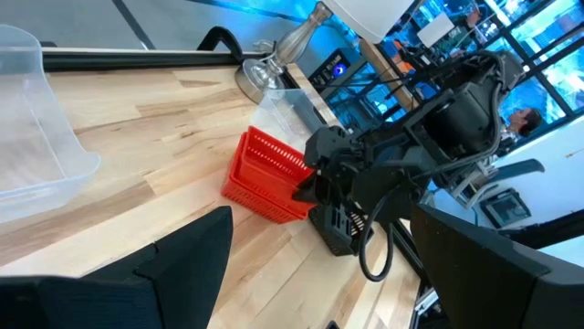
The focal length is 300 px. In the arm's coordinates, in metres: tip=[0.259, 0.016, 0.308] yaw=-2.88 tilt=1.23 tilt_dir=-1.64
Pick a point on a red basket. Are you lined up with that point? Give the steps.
Red basket: pixel (256, 175)
Going straight down, the gripper lands: below the picture
Error right in the picture: about 0.123 m
Error up in the picture: about 0.253 m
Picture right, in the arm's axes = (cos(yaw), sin(yaw)) = (cos(-2.88), sin(-2.88)) = (-0.966, -0.259)
Picture up, in the arm's axes = (-sin(yaw), cos(yaw)) = (0.259, -0.966)
Move = error right * picture right + error up * picture up = 0.123 * (-0.966, -0.259) + 0.253 * (0.259, -0.966) = (-0.053, -0.276) m
Goal = tip + move = (0.259, 0.016) + (-0.053, -0.276) = (0.206, -0.260) m
Length of the move = sqrt((-0.053)^2 + (-0.276)^2) = 0.281 m
Lined up (within 0.02 m)? 0.281 >= 0.02, so no
